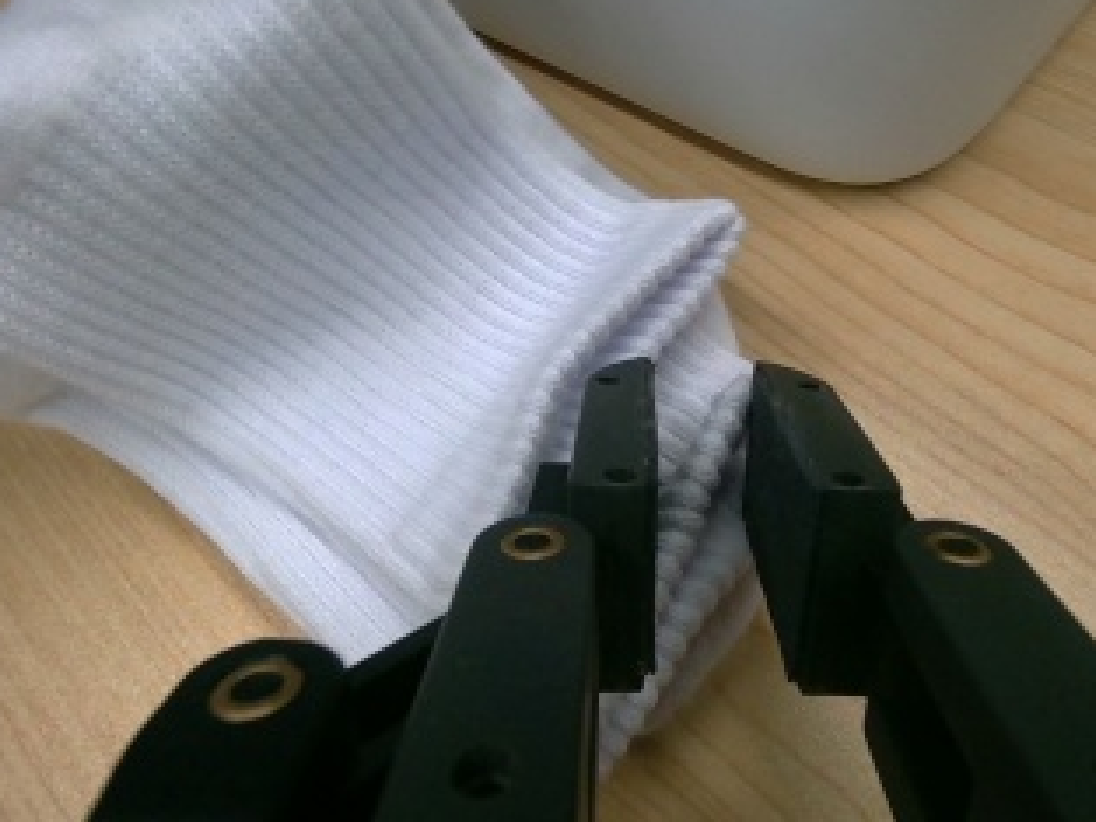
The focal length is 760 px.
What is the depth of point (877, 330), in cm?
13.9
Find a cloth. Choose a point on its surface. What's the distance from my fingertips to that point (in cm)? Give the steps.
Where the fingertips would meet: pixel (699, 446), depth ≈ 11.2 cm
Cloth: pixel (281, 267), depth ≈ 12.0 cm
Ahead = object depth - fingertip depth = 12.0 - 11.2 = 0.8 cm
Right of the fingertips ≈ -6.5 cm
Down from the fingertips ≈ -2.8 cm
Straight-line distance = √(ahead² + right² + down²) = √(0.8² + (-6.5)² + (-2.8)²) = 7.1 cm
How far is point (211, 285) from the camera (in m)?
0.116
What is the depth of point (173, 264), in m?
0.112
